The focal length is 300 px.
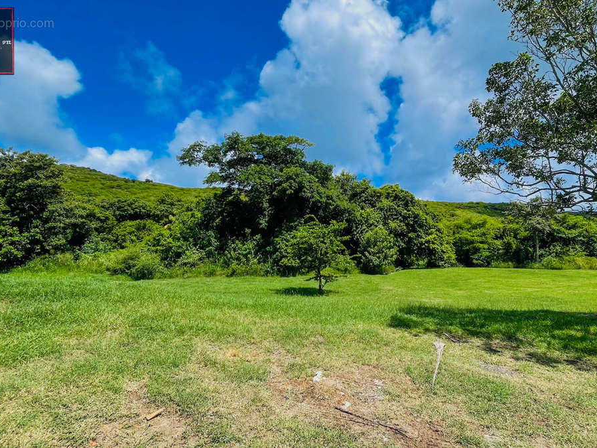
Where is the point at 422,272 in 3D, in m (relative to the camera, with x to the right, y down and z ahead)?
(10.47, 4.03, 23.73)

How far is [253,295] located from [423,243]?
21477 mm

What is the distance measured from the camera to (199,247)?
82.8 ft

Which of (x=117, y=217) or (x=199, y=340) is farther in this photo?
(x=117, y=217)

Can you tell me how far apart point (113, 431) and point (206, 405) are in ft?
2.74

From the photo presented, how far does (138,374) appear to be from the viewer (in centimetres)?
426

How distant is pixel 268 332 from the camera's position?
247 inches

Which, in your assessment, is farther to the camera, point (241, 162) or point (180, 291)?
point (241, 162)

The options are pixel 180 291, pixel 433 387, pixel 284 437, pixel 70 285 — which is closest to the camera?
pixel 284 437

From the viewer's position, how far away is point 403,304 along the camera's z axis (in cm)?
1045

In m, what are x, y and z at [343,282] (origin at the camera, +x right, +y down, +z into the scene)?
(3.11, 3.84, 19.42)

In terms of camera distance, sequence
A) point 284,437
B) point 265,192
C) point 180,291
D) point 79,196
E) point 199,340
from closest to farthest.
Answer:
point 284,437 → point 199,340 → point 180,291 → point 265,192 → point 79,196

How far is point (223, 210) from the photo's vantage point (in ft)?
86.7

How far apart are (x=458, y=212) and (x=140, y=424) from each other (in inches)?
2260

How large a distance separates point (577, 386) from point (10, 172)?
112ft

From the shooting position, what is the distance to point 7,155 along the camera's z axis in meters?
26.5

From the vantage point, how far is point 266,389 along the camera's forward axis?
3906 millimetres

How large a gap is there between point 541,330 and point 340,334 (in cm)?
493

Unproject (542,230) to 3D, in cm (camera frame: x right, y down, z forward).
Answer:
(2513, 67, 2747)

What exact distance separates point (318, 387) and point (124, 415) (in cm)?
216

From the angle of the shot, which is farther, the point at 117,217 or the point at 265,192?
the point at 117,217

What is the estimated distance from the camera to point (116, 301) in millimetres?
7820

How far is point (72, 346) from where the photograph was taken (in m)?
5.17
